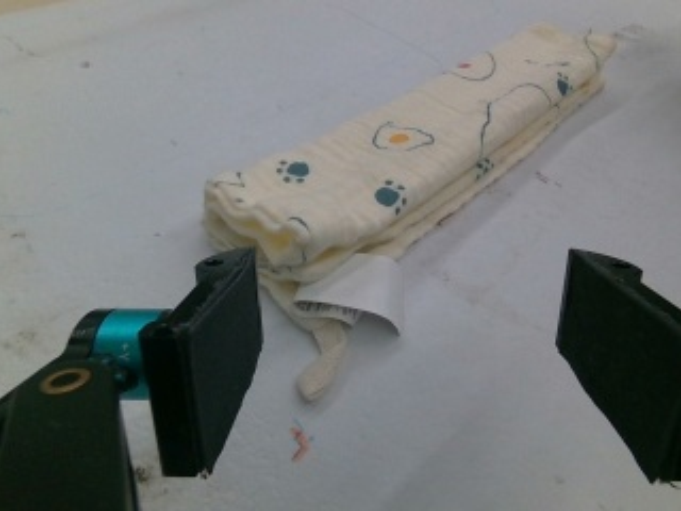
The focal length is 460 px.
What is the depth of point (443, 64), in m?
0.332
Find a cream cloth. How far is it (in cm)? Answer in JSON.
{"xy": [347, 196], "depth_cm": 19.0}
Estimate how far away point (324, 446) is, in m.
0.154
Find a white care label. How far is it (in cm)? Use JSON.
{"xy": [360, 288], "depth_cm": 17.7}
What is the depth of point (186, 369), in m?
0.069
